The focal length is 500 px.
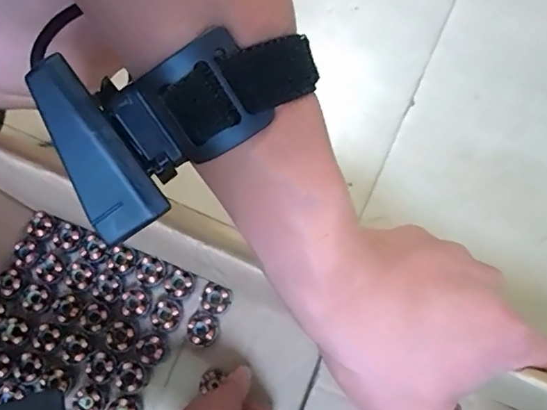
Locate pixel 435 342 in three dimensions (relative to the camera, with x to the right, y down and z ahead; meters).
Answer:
(0.067, 0.057, 0.208)

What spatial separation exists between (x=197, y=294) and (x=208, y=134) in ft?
1.124

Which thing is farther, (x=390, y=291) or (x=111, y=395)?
(x=111, y=395)

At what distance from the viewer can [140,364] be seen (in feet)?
1.451

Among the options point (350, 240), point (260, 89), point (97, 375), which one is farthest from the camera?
point (97, 375)

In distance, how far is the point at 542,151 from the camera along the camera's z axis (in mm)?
593

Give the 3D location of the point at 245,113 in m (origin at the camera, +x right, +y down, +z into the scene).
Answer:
(-0.009, -0.030, 0.161)

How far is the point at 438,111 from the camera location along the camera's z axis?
63.1cm

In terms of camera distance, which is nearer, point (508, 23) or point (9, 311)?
point (9, 311)

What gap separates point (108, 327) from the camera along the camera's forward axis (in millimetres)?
452

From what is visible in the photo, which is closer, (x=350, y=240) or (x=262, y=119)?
(x=262, y=119)

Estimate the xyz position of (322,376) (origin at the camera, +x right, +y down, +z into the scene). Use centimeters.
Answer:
(4.3, 15.4, 44.5)

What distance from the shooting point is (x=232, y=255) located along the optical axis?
0.811 feet

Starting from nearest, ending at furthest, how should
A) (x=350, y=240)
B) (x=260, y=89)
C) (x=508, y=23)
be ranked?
(x=260, y=89), (x=350, y=240), (x=508, y=23)

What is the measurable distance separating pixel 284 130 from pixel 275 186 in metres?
0.020

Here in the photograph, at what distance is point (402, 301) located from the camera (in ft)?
0.660

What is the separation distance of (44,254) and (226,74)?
15.42 inches

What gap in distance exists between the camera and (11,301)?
463 mm

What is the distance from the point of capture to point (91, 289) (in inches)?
18.21

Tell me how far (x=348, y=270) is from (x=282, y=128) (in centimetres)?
6.0

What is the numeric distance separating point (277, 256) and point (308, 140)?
0.047 metres

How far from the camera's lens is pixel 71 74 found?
0.174 meters

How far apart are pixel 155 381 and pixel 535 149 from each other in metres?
0.496
